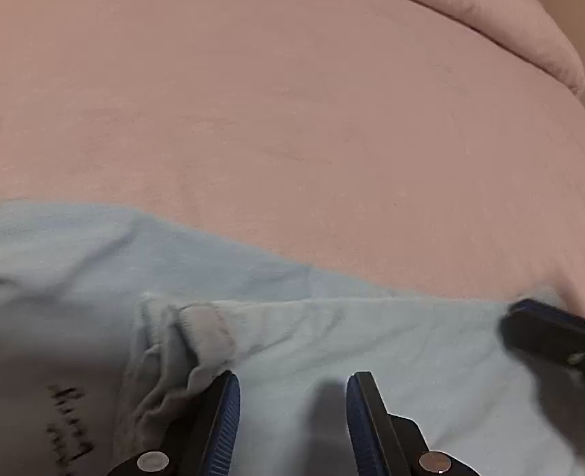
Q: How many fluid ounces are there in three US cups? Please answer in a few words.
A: 24 US fluid ounces
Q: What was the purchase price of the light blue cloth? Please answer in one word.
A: Unknown
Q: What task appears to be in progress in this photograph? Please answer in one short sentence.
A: A gripper appears to be handling or folding a piece of light blue cloth.
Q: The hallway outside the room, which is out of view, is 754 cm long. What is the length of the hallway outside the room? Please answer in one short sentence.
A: The hallway is 754 cm long.
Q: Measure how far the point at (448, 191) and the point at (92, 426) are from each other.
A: 20.9 centimeters
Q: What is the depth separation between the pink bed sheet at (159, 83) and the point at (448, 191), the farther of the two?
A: 4.5 centimeters
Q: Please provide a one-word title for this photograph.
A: Fabric
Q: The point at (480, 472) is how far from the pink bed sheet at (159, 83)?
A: 22.0 centimeters
